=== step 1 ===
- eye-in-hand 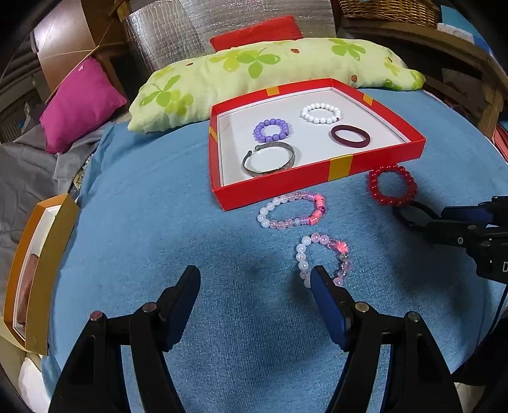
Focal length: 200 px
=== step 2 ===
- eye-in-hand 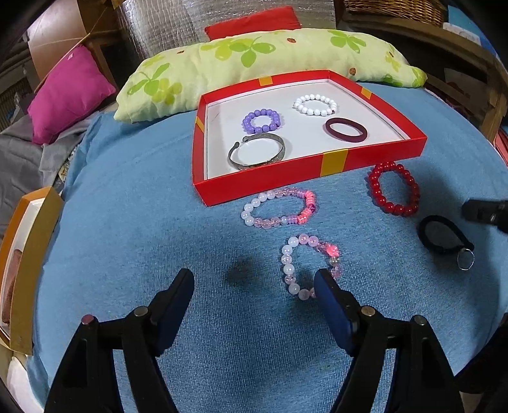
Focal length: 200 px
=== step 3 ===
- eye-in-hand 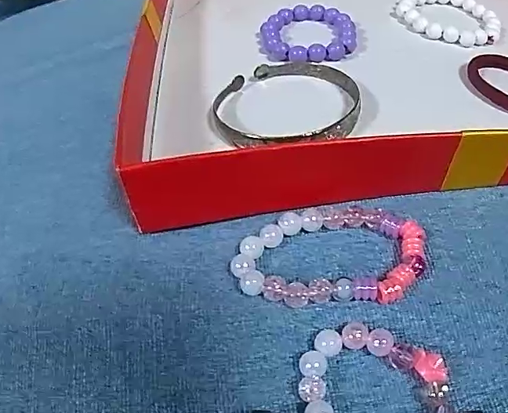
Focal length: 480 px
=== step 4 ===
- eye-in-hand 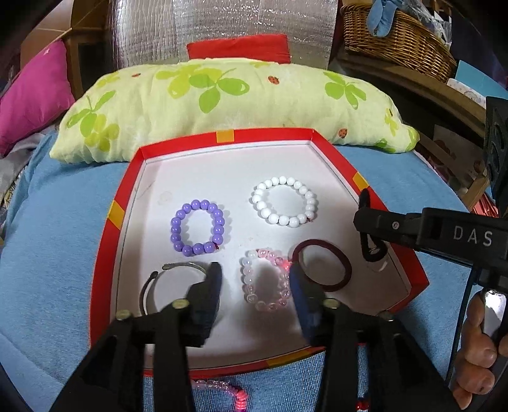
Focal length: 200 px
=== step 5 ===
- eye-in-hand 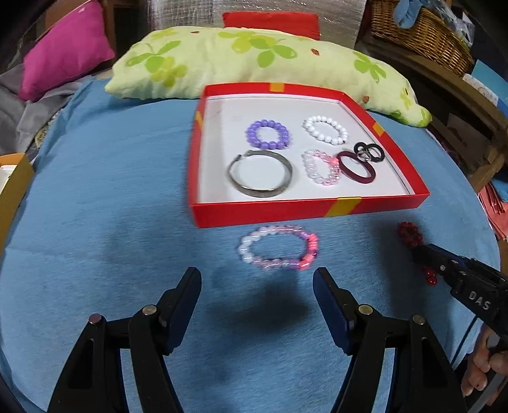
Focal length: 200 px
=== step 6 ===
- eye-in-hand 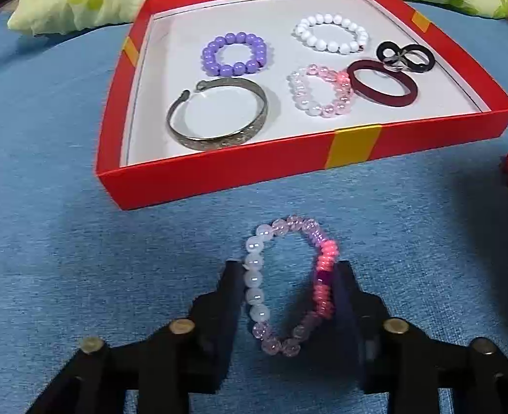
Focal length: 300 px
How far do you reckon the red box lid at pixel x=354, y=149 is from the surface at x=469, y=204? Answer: about 7.6 cm
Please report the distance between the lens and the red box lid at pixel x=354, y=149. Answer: about 14.4 cm
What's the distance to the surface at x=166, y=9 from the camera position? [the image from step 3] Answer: about 29.0 cm
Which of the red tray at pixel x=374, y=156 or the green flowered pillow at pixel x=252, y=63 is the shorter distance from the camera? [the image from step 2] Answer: the red tray
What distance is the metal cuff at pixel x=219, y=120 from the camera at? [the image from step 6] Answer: about 17.8 cm
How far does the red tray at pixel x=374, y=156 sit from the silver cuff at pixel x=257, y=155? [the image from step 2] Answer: about 12.4 cm
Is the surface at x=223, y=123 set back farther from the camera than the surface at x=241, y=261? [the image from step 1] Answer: yes
